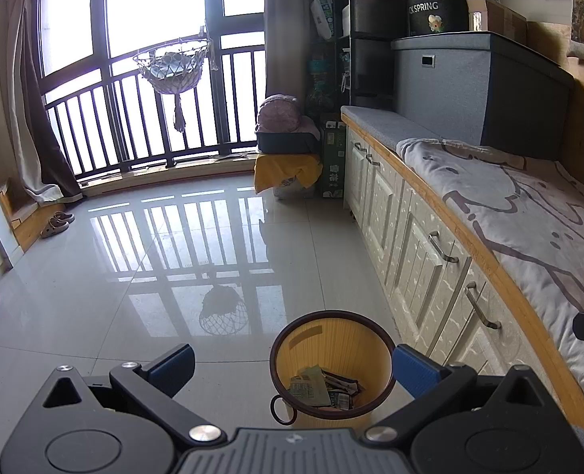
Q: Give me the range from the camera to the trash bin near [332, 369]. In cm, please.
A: Roughly 69.7 cm from the viewpoint.
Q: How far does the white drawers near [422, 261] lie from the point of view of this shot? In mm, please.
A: About 653 mm.
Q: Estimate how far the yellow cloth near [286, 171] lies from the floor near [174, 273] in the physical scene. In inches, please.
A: I'd say 29.2 in.
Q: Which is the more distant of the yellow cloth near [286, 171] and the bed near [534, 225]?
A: The yellow cloth is deeper.
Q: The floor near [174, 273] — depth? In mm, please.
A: 1171 mm.
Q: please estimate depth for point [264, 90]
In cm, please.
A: Estimated at 183.5 cm.
